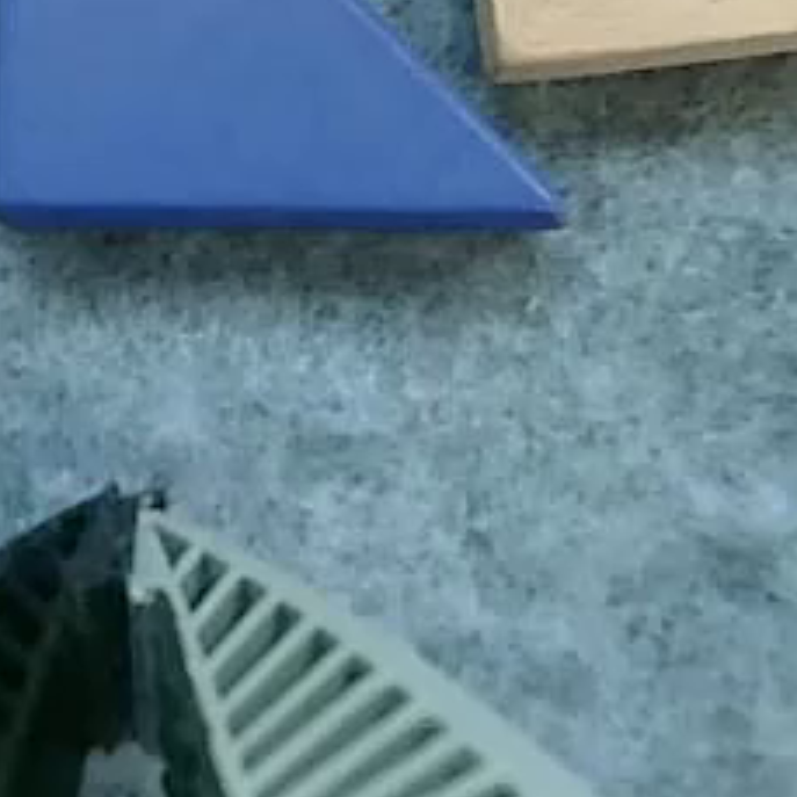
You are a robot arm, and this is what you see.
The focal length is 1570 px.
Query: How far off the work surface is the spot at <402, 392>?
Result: Roughly 0.0 centimeters.
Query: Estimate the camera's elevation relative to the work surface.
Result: Roughly 13.4 centimeters.
